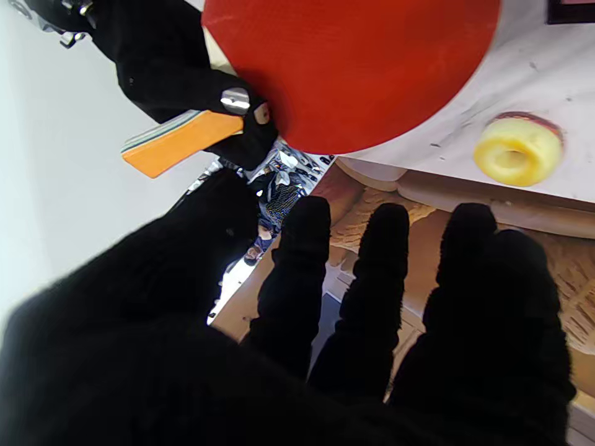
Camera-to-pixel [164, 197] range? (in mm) 1080 mm
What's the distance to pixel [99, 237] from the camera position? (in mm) 1003 mm
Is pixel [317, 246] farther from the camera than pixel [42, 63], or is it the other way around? Pixel [42, 63]
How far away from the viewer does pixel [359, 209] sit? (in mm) 845 mm
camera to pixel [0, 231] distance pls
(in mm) 838 mm
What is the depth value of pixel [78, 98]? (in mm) 820 mm
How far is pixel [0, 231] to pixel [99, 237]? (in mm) 212 mm
